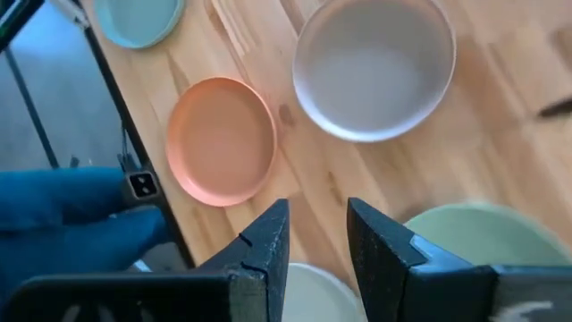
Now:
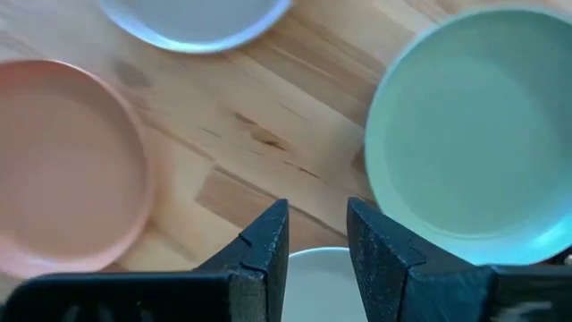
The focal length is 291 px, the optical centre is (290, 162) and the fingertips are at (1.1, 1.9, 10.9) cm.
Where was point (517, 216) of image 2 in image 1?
out of view
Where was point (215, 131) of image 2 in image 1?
[312, 173]
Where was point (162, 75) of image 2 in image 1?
[302, 127]
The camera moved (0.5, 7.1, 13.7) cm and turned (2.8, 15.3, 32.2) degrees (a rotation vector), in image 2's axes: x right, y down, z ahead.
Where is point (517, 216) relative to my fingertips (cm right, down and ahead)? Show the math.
Match in image 1: out of view, so can't triangulate
Depth: about 24.7 cm
Right of the camera: about 19.6 cm
Down from the camera: about 4.6 cm
Offset = (right, down, depth) - fingertips = (19.6, 4.6, 24.7) - (1.1, 1.9, 10.9) = (18.5, 2.7, 13.8) cm
Is that point where the fingertips would close? no
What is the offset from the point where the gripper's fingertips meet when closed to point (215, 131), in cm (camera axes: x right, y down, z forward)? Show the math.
Match in image 1: (312, 173)
Lens distortion: small
Without the rotation = (312, 173) rotated by (-2.8, -15.3, -32.2) degrees = (244, 195)
Shift in y = 195 - 131 = 64 px
Pixels from centre = 195 - 162 = 33 px
Depth = (focal length * move down - pixels from centre * move ahead) / shift = (291 * 7.1 - 33 * 13.7) / 64 = (2066.1 - 452.1) / 64 = 1614 / 64 = 25.2 cm
Right of the camera = (x - centre x) * depth / focal length = (215 - 290) * 25.2 / 291 = -6.5 cm
Down from the camera = (y - centre y) * depth / focal length = (131 - 162) * 25.2 / 291 = -2.7 cm
Offset = (right, down, depth) - fingertips = (-6.5, -2.7, 25.2) - (1.1, 1.9, 10.9) = (-7.6, -4.6, 14.3) cm
Is that point where the fingertips would close? no
